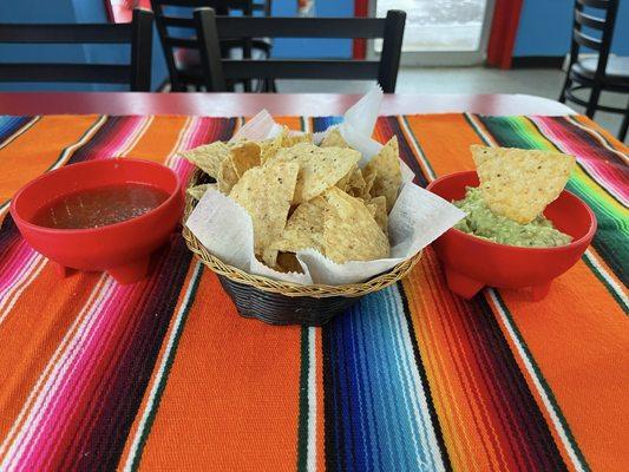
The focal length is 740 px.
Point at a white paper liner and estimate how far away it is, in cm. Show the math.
Location: (320, 269)
Endpoints: (188, 227), (457, 208)
Size in the image = √((457 - 188)² + (227 - 208)²) = 270 px
Actual size ≈ 20.5 cm
Depth = focal length · actual size / size in the image = 740 · 20.5 / 270 = 56.2 cm
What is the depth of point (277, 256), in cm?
58.2
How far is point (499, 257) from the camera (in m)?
0.585
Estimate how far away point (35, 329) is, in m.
0.592
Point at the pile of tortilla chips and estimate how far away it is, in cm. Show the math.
Location: (307, 194)
Endpoints: (182, 153), (387, 215)
Size in the image = √((387 - 182)² + (215 - 153)²) = 214 px
Actual size ≈ 17.0 cm
Depth = focal length · actual size / size in the image = 740 · 17.0 / 214 = 58.8 cm
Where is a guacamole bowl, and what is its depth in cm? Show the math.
Location: (505, 259)
Endpoints: (434, 248), (589, 243)
Size in the image = √((589 - 434)² + (248 - 243)²) = 155 px
Actual size ≈ 12.6 cm
Depth = focal length · actual size / size in the image = 740 · 12.6 / 155 = 60.2 cm
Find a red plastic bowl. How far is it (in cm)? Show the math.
Location: (103, 240)
Endpoints: (14, 220), (179, 216)
Size in the image = √((179 - 14)² + (220 - 216)²) = 165 px
Actual size ≈ 13.7 cm
Depth = focal length · actual size / size in the image = 740 · 13.7 / 165 = 61.4 cm
